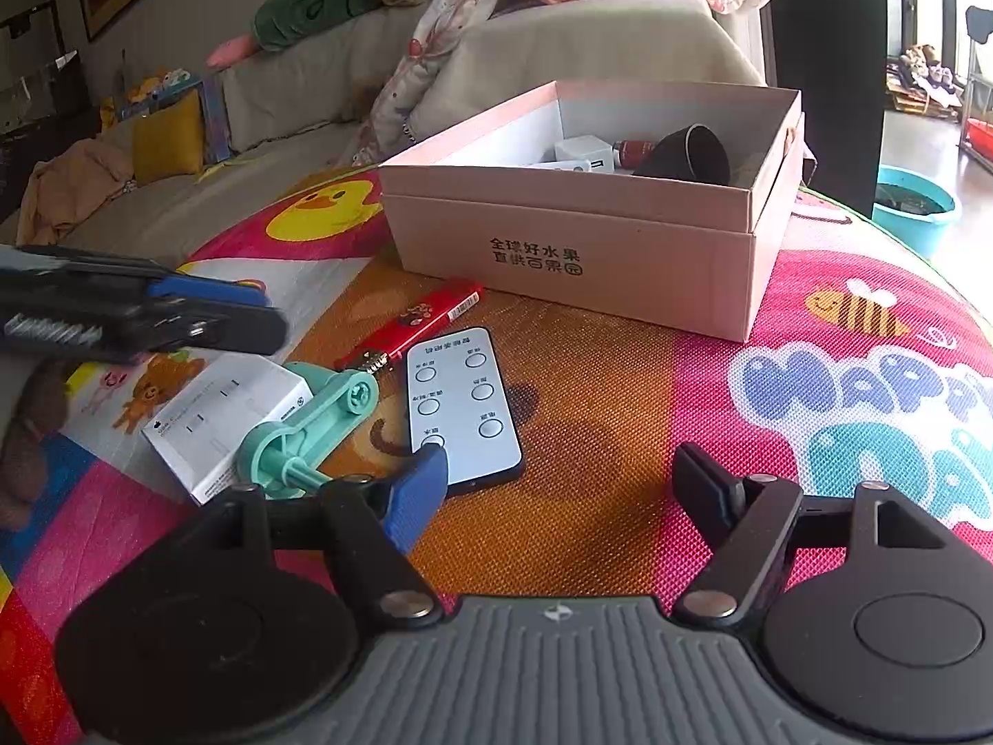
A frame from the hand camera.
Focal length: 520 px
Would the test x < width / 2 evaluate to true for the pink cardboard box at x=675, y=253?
no
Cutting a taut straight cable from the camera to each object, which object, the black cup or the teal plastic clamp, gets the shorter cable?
the teal plastic clamp
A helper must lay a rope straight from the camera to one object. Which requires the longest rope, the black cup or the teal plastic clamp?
the black cup
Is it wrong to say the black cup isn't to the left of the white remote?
no
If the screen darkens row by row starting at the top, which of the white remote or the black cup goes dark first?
the black cup
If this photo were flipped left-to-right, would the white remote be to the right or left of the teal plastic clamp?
left
